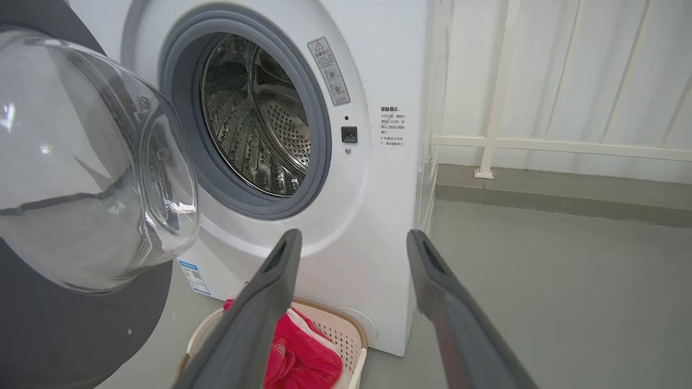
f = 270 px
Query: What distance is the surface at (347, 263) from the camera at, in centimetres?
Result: 47.5 cm
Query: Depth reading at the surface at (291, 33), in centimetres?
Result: 34.1 cm
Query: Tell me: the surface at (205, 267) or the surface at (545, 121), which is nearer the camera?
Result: The surface at (205, 267)
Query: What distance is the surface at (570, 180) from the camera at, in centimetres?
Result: 112.6 cm
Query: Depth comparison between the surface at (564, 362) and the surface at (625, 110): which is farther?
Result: The surface at (625, 110)
